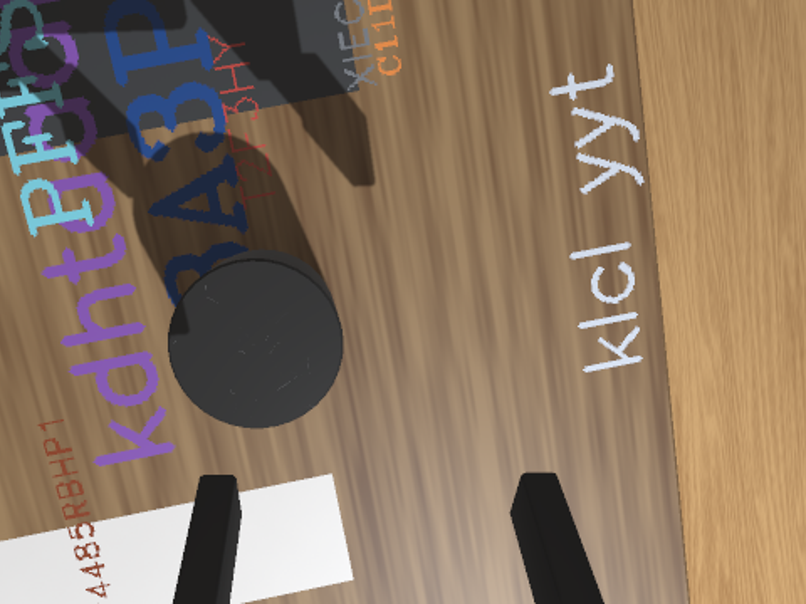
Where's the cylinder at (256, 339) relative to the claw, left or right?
left
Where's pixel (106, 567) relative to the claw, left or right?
left
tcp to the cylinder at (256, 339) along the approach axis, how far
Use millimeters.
45 mm
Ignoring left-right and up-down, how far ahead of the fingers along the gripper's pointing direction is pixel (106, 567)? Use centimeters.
3.3 cm
